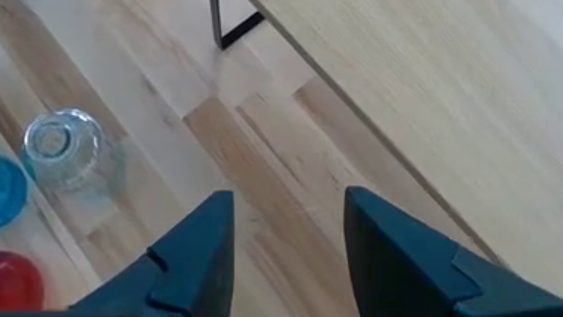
The surface at (135, 69): how much farther than the pale shelf at (459, 51)? Roughly is fine.
=> 14 cm
Find the distance between the pale shelf at (459, 51) and the surface at (200, 6). Roughly is fine.
=> 26 cm
Give me the depth of the surface at (526, 260). Roughly is fine.
=> 27 cm
